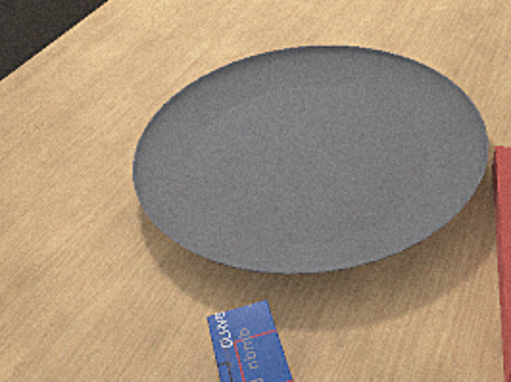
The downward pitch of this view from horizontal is 43 deg.
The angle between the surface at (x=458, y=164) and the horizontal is 22 deg.
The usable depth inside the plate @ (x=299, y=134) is 1.8 cm.
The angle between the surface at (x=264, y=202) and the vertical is 90 deg.
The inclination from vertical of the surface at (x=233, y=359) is 90 deg.
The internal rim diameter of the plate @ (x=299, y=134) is 24.6 cm.
